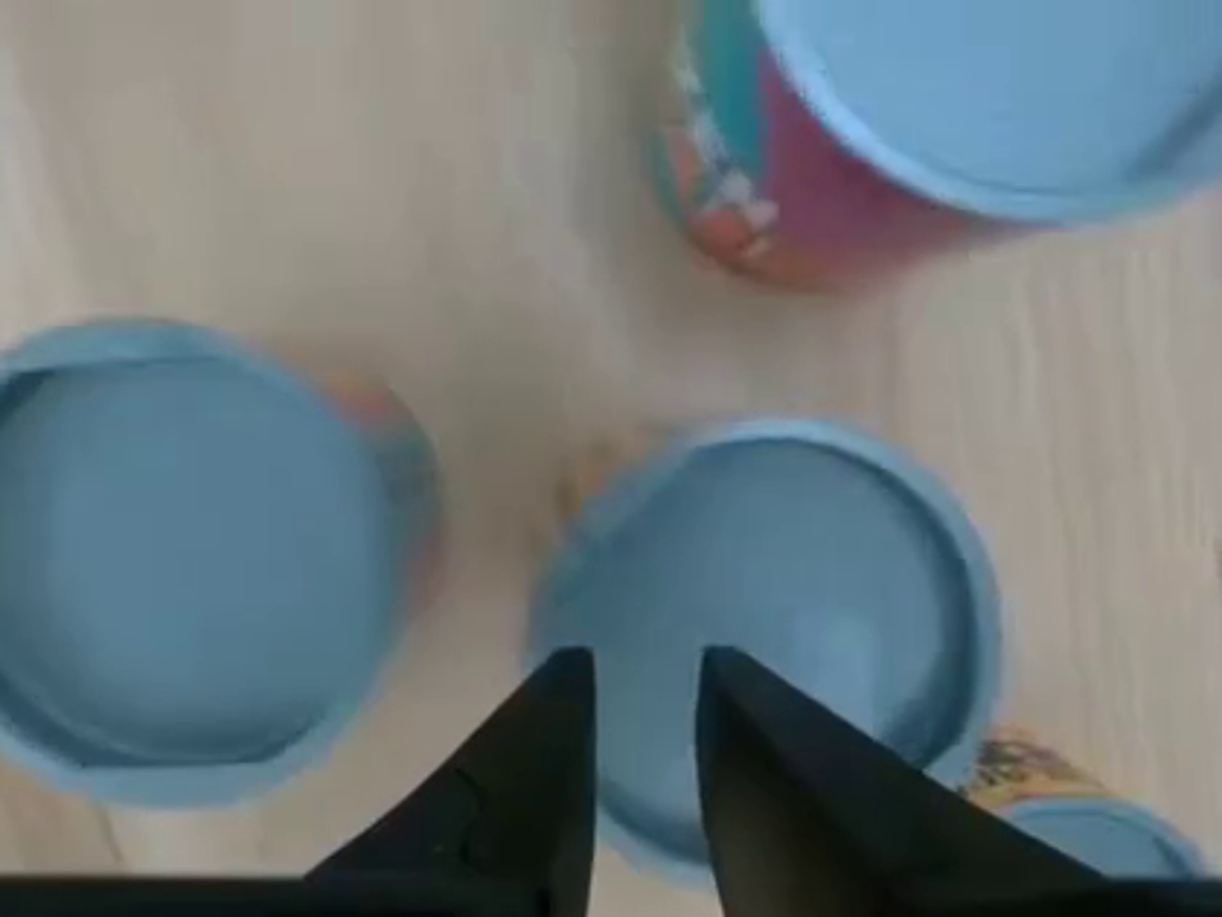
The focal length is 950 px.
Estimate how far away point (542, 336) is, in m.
0.187
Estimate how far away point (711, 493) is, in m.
0.135
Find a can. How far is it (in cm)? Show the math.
Pixel: (170, 563)
Edges: (93, 796), (231, 339)
Size in the image = sqrt((231 - 93)^2 + (796 - 339)^2) = 477 px
True size: about 6.7 cm
Distance = focal length * true size / size in the image = 950 * 6.7 / 477 = 13.3 cm
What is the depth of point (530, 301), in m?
0.186
